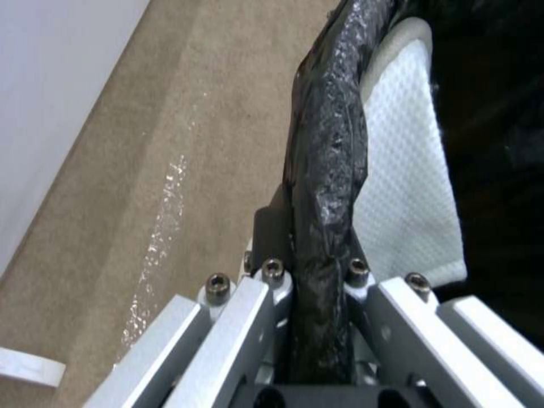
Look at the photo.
> How far does point [61, 108] sit from point [262, 38] in cm?
That's roughly 58.6 cm.
> Check if point [51, 295] is closer to camera than point [124, 30].
yep
> Checking: how far is point [277, 66] from point [133, 151] in cm?
The distance is about 46.5 cm.
> Relative to the camera, is point [66, 222] nearer than point [277, 66]?
yep
> How far is point [51, 295] from point [66, 222] in cm?
10.9 cm
